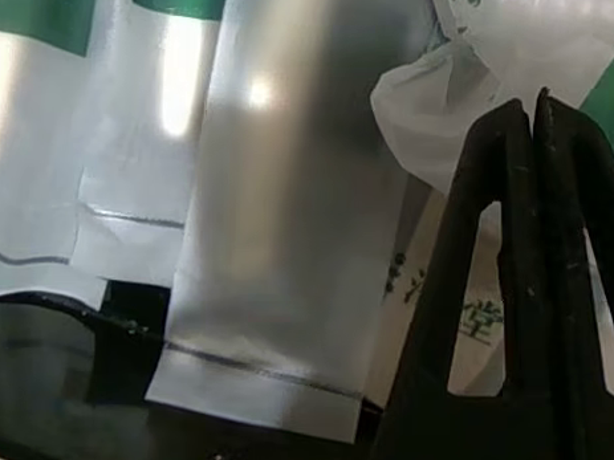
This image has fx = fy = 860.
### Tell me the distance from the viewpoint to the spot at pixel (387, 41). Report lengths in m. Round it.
0.15 m.

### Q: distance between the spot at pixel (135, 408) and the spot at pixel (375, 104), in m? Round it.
0.08 m.

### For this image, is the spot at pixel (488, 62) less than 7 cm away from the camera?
No.

